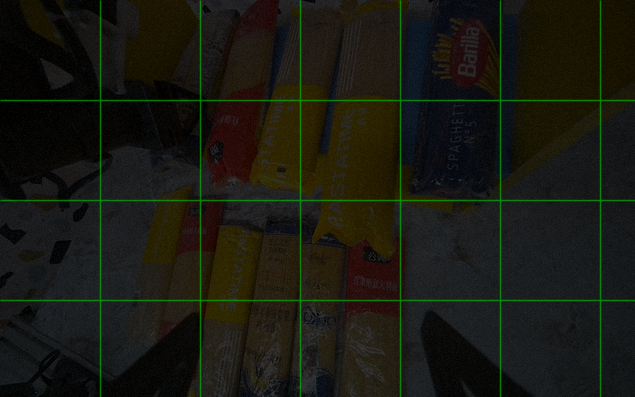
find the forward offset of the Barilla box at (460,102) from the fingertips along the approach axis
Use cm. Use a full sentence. In the gripper's forward direction, the gap from the tips to the Barilla box at (460,102) measures 15.6 cm.
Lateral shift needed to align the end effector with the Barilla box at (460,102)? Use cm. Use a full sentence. Laterally, the Barilla box at (460,102) lies away from the gripper tips by 14.0 cm to the right.
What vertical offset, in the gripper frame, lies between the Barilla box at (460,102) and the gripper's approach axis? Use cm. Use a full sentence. Looking through the wrist camera, the vertical separation between the gripper's forward line and the Barilla box at (460,102) is 6.8 cm up.
